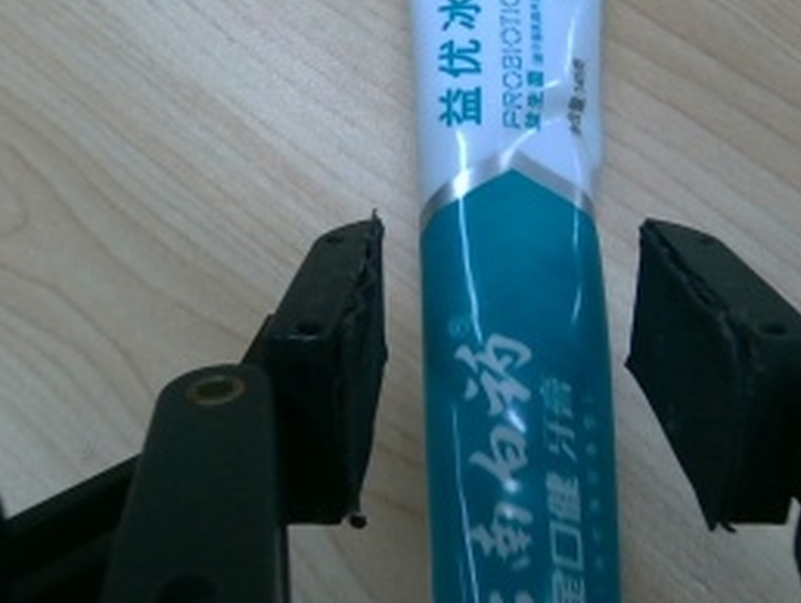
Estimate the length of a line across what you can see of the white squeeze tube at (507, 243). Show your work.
Real size ≈ 3.2 cm
Opposite edges: (425, 244), (599, 242)
Apparent size = √((599 − 425)² + (244 − 242)²) = 174 px
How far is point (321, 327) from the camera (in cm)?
7.2
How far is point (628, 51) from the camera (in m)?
0.148
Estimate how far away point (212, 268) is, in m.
0.139
